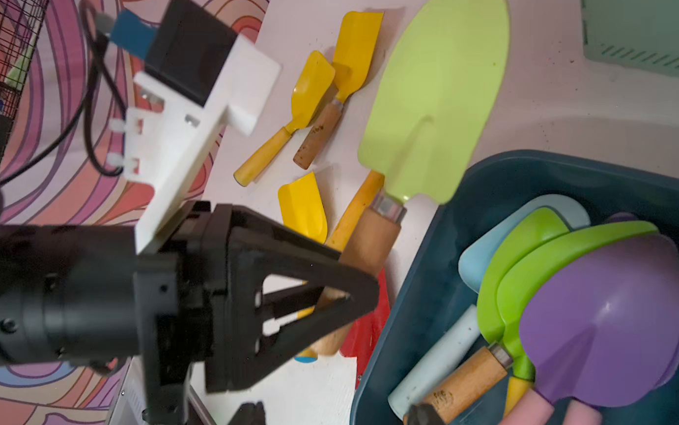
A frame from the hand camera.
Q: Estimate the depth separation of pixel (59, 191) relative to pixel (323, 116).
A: Roughly 10.1 cm
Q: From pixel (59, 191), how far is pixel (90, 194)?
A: Roughly 3.8 cm
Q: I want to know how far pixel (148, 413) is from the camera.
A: Roughly 13.0 cm
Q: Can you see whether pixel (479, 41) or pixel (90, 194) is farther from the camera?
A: Pixel (90, 194)
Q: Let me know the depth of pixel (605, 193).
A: Roughly 20.7 cm
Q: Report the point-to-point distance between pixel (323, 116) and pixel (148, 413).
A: Roughly 34.7 cm
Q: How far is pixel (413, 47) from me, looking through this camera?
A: Roughly 18.4 cm
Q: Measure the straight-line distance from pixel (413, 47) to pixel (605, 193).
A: Roughly 14.7 cm
